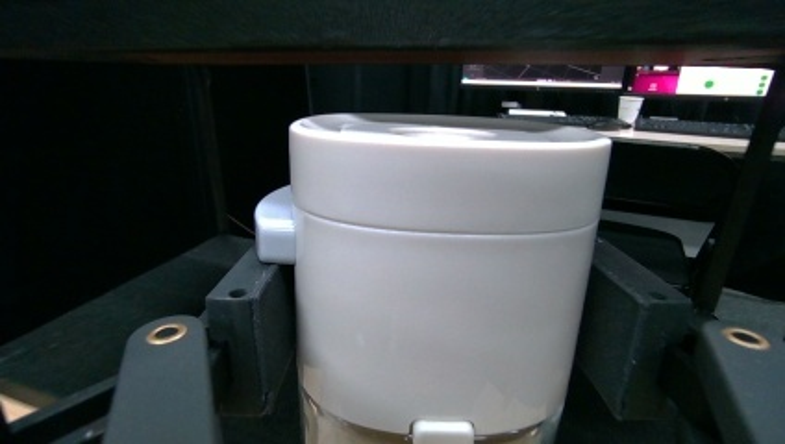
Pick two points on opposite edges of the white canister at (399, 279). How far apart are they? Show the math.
Real size ≈ 5.3 cm
Opposite edges: (295, 276), (585, 286)
Apparent size = √((585 − 295)² + (286 − 276)²) = 290 px
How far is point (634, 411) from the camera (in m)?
0.071
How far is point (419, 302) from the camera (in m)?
0.063
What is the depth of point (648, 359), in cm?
6.8
